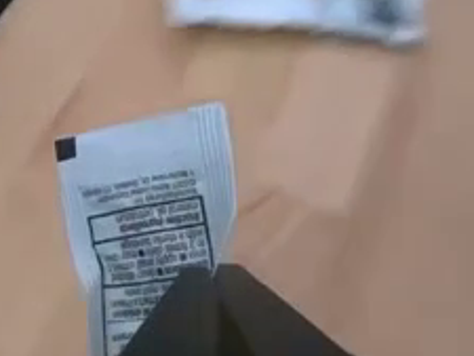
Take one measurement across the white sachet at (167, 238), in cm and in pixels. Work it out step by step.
True size ≈ 2.5 cm
Edges: (73, 255), (230, 228)
Size in the image = √((230 − 73)² + (255 − 228)²) = 159 px
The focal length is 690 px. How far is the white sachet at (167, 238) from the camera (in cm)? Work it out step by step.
Distance = focal length × true size / size in the image = 690 × 2.5 / 159 = 10.8 cm
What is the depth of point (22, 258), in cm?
28.2
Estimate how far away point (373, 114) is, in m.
0.320
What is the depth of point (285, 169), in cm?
30.4
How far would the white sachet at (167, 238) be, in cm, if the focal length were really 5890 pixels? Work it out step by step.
Distance = focal length × true size / size in the image = 5890 × 2.5 / 159 = 92.6 cm
